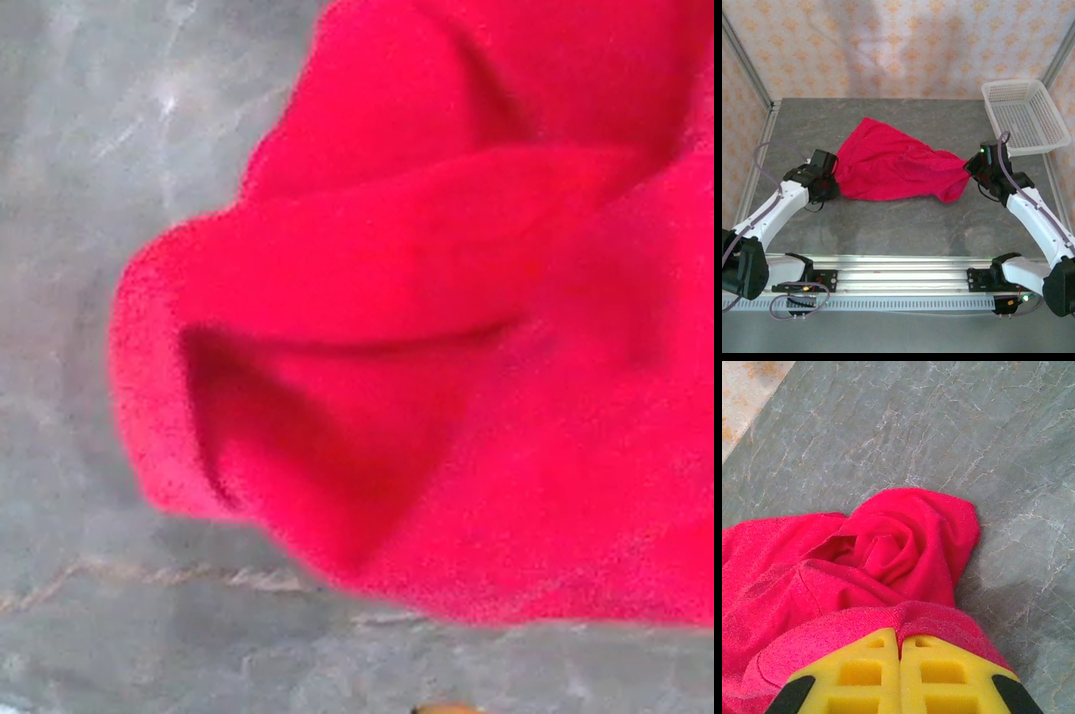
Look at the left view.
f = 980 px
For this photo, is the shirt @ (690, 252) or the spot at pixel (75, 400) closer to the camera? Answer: the shirt @ (690, 252)
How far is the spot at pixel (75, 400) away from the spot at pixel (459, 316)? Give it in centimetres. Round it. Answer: approximately 7 centimetres
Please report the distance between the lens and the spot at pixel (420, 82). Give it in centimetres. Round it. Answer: approximately 16 centimetres
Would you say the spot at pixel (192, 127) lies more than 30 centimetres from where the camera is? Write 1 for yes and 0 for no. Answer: 0
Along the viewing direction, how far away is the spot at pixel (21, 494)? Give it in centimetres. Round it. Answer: approximately 17 centimetres
